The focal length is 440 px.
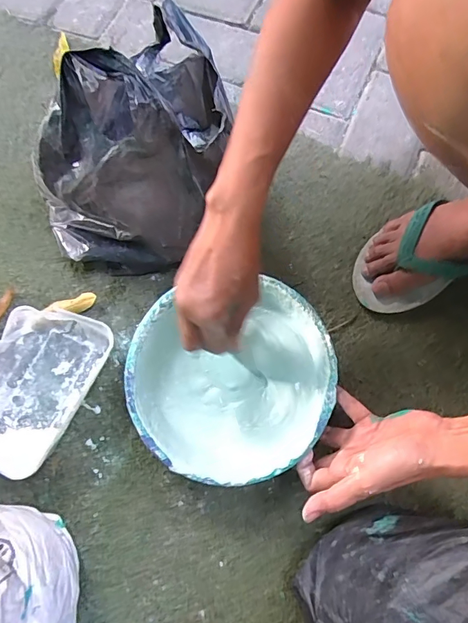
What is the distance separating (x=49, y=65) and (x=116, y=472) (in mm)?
590

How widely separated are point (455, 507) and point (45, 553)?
38.9 cm

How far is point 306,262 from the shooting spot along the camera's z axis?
0.53 meters

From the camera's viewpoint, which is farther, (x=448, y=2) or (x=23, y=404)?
(x=23, y=404)

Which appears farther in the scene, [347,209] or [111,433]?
[347,209]

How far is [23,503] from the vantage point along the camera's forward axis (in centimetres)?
46.8

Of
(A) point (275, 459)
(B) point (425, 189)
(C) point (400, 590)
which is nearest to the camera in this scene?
(C) point (400, 590)

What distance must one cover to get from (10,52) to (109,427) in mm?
599

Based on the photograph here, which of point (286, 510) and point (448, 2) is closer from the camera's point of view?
point (448, 2)

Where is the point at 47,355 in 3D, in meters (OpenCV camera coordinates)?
(-0.210, 0.048, 0.514)

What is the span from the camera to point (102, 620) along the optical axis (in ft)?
1.42

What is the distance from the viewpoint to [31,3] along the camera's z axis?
0.71 metres

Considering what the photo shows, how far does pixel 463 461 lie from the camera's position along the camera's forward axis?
326 millimetres

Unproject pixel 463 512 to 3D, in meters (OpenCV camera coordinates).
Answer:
(0.228, 0.198, 0.439)

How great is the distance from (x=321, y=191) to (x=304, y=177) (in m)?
0.03

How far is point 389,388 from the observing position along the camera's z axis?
1.578 feet

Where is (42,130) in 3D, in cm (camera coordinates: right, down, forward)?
(-18.3, -17.4, 41.9)

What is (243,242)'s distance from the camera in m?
0.35

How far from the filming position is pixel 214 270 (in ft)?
1.15

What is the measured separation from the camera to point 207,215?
1.189 ft

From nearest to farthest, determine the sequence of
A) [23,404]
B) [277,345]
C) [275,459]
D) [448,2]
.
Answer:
[448,2], [275,459], [277,345], [23,404]

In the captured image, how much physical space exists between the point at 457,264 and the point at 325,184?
0.19 meters

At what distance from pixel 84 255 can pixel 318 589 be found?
404 millimetres
